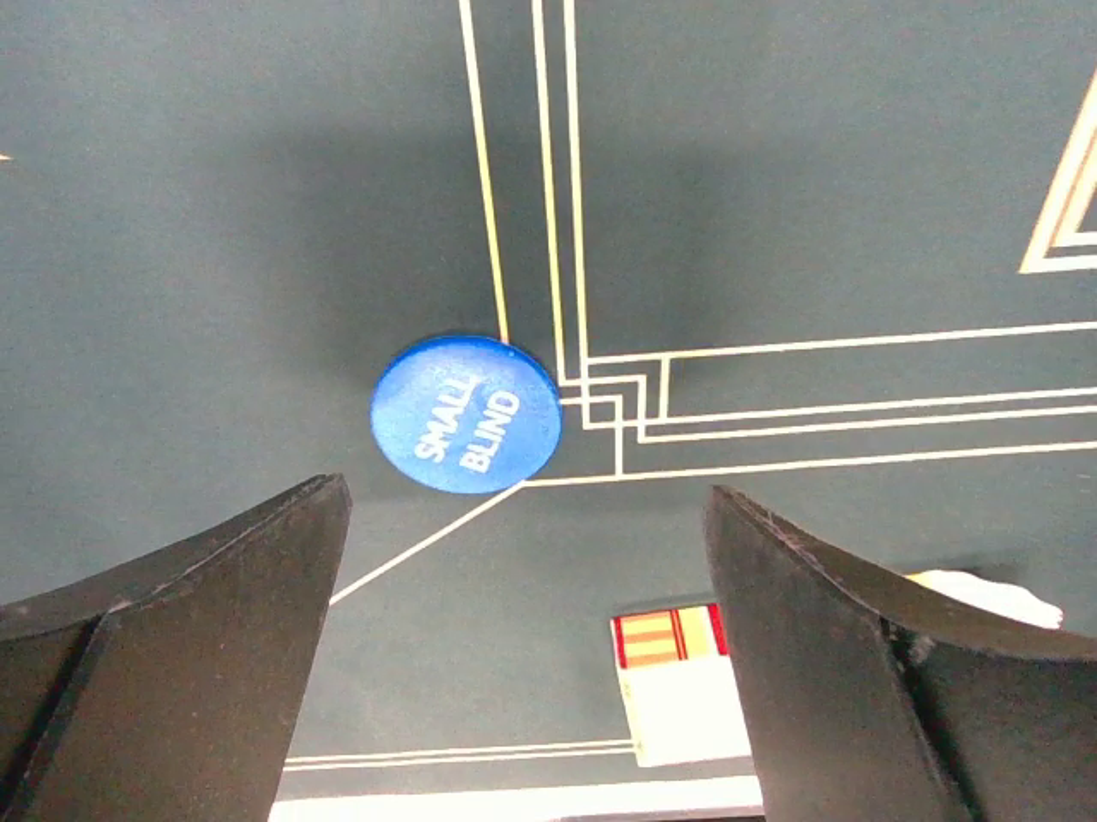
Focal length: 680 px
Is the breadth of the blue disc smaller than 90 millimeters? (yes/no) Yes.
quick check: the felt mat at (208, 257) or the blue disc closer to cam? The felt mat.
